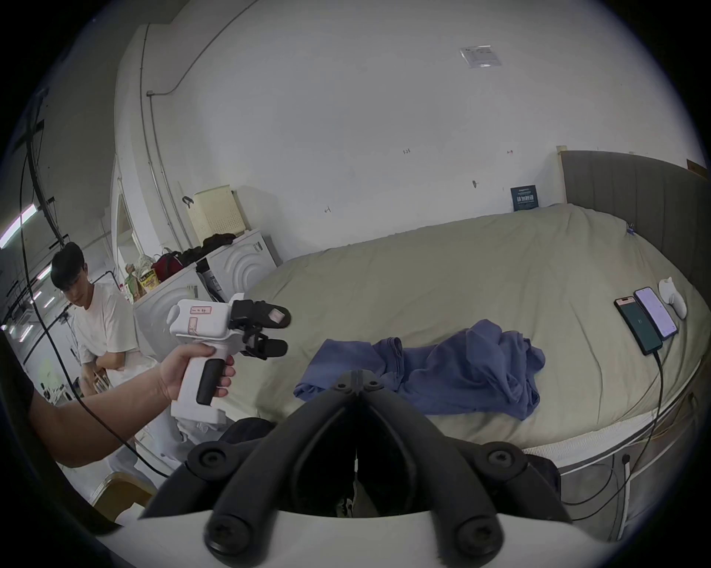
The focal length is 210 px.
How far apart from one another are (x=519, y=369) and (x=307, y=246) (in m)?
1.596

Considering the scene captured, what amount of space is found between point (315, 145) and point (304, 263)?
0.811 meters

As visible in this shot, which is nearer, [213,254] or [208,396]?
[208,396]

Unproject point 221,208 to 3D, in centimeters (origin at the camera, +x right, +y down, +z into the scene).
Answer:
(-110.4, -62.8, 143.2)

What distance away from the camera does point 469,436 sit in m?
0.208

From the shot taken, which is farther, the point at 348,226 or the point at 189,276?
the point at 348,226

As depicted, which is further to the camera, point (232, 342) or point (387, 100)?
point (387, 100)

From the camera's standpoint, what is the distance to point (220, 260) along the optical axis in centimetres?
121.1

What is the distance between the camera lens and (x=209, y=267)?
1.150 meters

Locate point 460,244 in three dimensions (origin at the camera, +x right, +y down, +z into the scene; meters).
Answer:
(0.407, -0.154, 0.741)

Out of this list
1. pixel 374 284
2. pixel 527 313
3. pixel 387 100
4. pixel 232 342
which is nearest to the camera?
pixel 232 342

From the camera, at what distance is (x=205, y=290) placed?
3.583 feet

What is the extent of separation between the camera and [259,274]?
1.511 meters

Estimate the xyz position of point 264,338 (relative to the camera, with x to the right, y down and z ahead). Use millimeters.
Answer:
(-152, 91, 323)

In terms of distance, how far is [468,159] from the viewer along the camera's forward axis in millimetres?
945

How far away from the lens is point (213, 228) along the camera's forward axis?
136.4 cm

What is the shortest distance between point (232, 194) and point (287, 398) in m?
1.804

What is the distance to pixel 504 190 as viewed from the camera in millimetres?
945

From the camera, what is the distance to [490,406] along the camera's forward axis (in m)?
0.214

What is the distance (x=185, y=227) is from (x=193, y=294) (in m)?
1.199

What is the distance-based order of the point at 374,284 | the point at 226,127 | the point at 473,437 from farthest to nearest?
1. the point at 226,127
2. the point at 374,284
3. the point at 473,437

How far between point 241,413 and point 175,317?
1.030 feet

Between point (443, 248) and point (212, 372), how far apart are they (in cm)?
80.8
